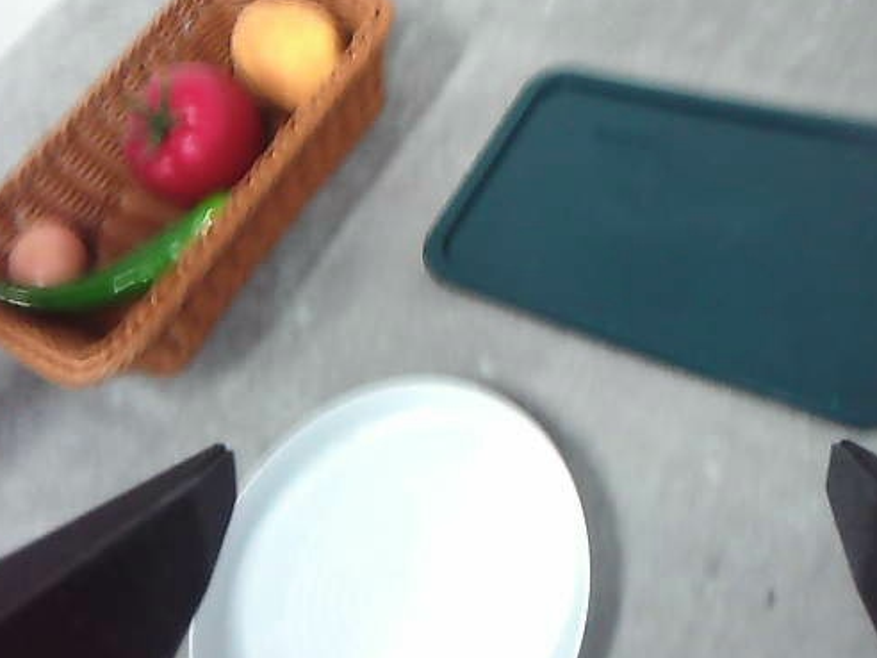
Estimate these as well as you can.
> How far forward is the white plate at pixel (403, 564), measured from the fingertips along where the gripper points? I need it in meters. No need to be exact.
0.19 meters
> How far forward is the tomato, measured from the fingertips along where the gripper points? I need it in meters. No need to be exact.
0.37 meters
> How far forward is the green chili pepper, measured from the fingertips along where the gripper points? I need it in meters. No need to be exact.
0.34 meters
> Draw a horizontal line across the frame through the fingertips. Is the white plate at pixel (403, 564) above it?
no
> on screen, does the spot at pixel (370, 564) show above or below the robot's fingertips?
below
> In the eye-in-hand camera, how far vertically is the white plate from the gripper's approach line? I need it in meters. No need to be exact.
0.18 meters down
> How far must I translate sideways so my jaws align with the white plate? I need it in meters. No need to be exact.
0.06 meters left
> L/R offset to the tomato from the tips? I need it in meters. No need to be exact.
0.20 meters left
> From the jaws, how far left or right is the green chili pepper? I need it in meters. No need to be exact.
0.23 meters left
